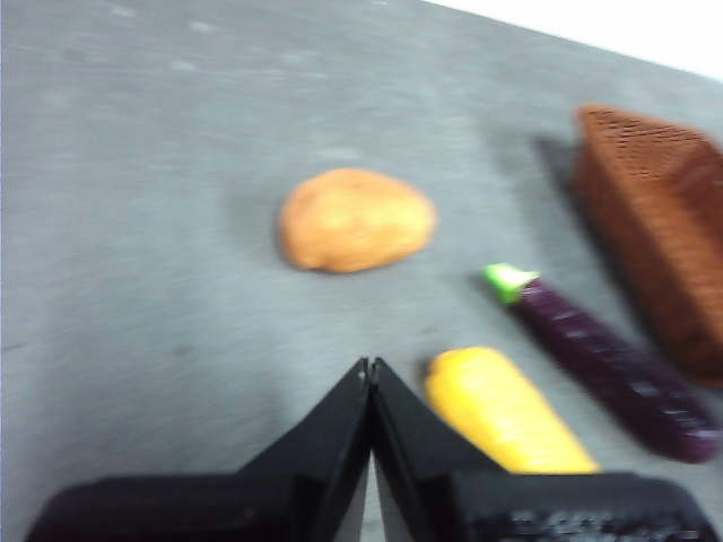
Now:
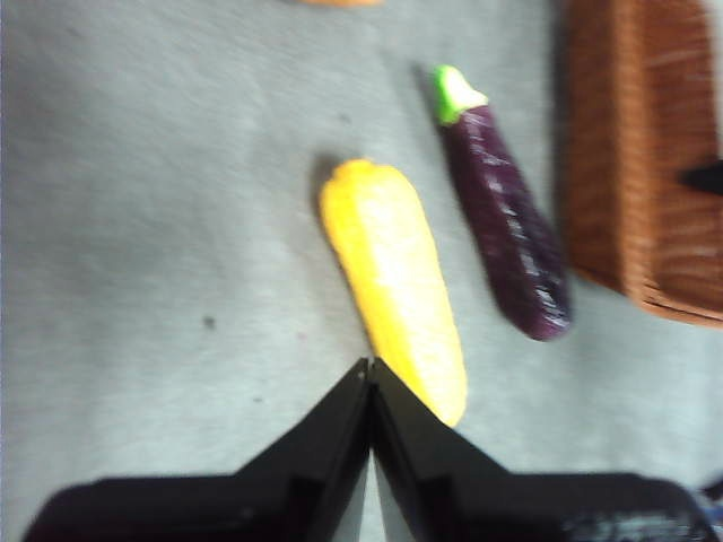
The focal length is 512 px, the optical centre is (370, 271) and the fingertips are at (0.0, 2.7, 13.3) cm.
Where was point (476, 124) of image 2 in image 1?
[533, 294]
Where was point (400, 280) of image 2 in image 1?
[519, 435]
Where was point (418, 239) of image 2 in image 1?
[520, 394]
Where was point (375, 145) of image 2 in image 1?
[459, 340]
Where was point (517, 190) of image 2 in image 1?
[598, 330]
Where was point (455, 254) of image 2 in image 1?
[574, 407]
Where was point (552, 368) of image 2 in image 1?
out of view
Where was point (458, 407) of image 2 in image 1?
out of view
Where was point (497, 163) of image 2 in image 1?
[567, 316]
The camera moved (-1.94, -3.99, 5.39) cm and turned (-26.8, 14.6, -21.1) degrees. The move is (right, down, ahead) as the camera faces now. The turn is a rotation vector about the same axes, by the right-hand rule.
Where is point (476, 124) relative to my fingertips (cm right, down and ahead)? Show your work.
Match in image 1: (533, 294)
Lens distortion: small
Without the rotation = (533, 294) rotated by (26.8, -14.6, 21.1) degrees = (430, 87)
Disparity in x = 430 - 476 = -46 px
Pixels from centre = 430 - 370 = 60 px
Depth = (focal length · move right - pixels from centre · move ahead) / disparity = (512 · (-1.94) - 60 · 5.39) / (-46) = (-993.28 - 323.4) / (-46) = -1316.68 / (-46) = 28.6 cm
Right of the camera = (x - centre x) · depth / focal length = (476 - 370) · 28.6 / 512 = 5.9 cm
Down from the camera = (y - centre y) · depth / focal length = (124 - 271) · 28.6 / 512 = -8.2 cm
From the fingertips = (right, down, depth) - fingertips = (5.9, -8.2, 28.6) - (0.0, 2.7, 13.3) = (5.9, -10.9, 15.3) cm
Between the fingers? no
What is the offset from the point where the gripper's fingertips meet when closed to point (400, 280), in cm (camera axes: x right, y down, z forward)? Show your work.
Match in image 1: (519, 435)
Lens distortion: small
Without the rotation = (519, 435) rotated by (26.8, -14.6, 21.1) degrees = (361, 208)
Disparity in y = 208 - 280 = -72 px
Pixels from centre = 208 - 271 = -63 px
Depth = (focal length · move down - pixels from centre · move ahead) / disparity = (512 · (-3.99) - (-63) · 5.39) / (-72) = (-2042.88 - (-339.57)) / (-72) = -1703.31 / (-72) = 23.7 cm
Right of the camera = (x - centre x) · depth / focal length = (400 - 370) · 23.7 / 512 = 1.4 cm
Down from the camera = (y - centre y) · depth / focal length = (280 - 271) · 23.7 / 512 = 0.4 cm
From the fingertips = (right, down, depth) - fingertips = (1.4, 0.4, 23.7) - (0.0, 2.7, 13.3) = (1.4, -2.3, 10.4) cm
Between the fingers? no
